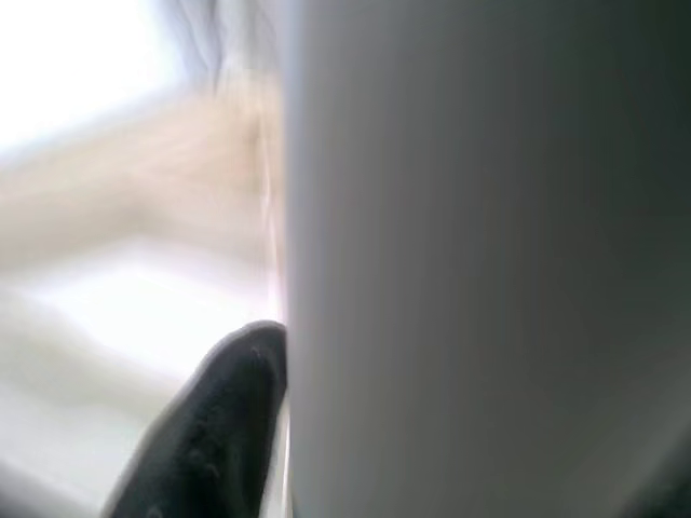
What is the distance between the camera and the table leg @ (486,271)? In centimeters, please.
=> 7.8 cm
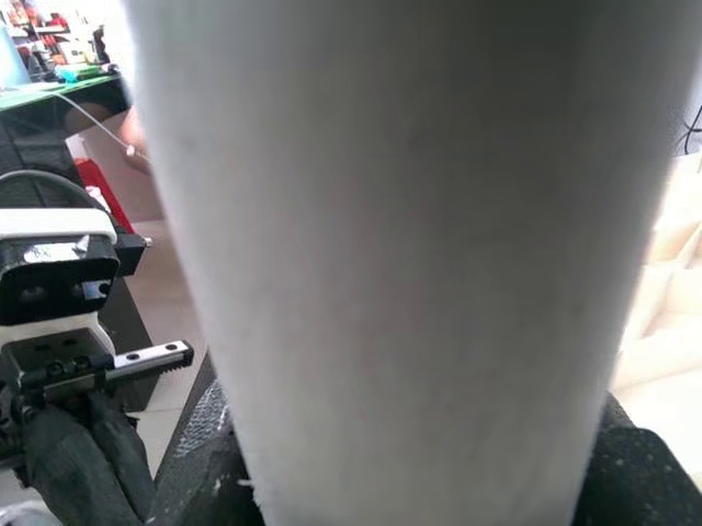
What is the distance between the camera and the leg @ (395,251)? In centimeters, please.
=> 4.8 cm
